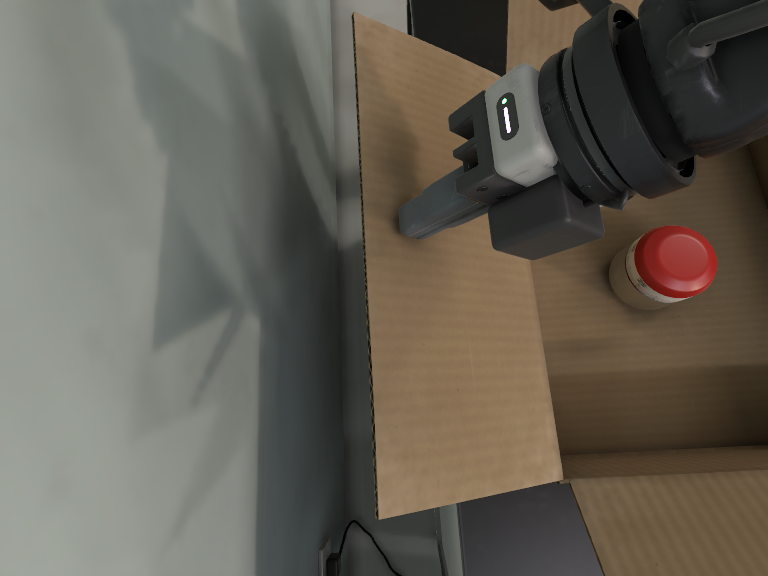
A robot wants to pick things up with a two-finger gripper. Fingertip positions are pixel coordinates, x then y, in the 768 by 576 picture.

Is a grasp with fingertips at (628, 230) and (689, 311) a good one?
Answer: Yes

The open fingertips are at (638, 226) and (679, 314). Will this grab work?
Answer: Yes

